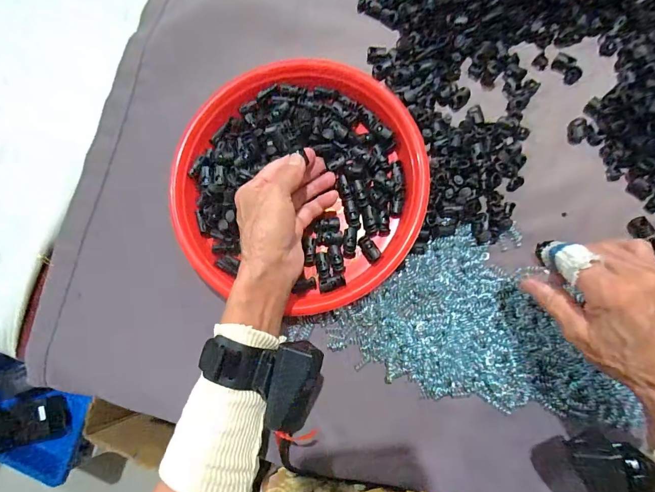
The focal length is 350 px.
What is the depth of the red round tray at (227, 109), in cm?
35.7
